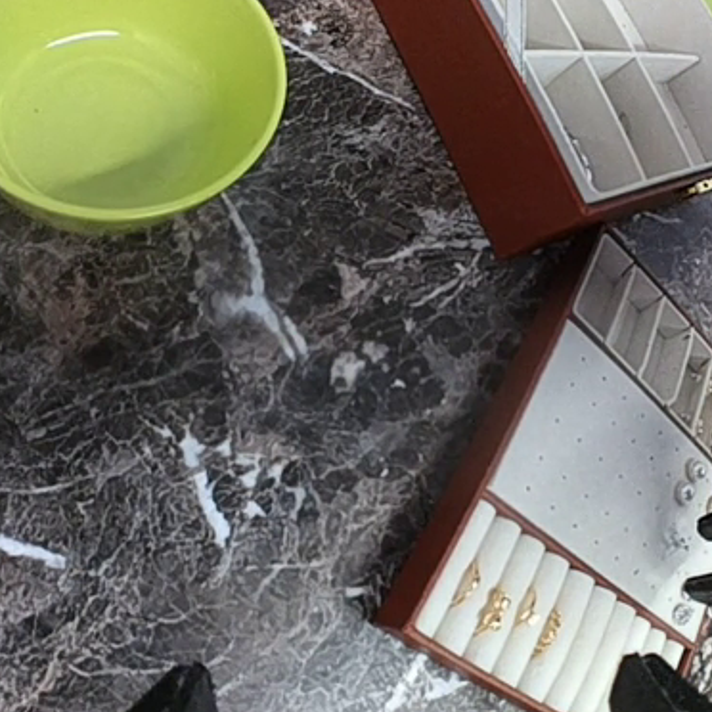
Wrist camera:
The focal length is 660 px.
(1) Sharing only one half of the picture, left or right, which half would mostly show the box at <592, 98>?
Solution: right
(2) The green bowl at <115, 73> would end up on which side, right or left, if the picture were turned through 360°?
Solution: left
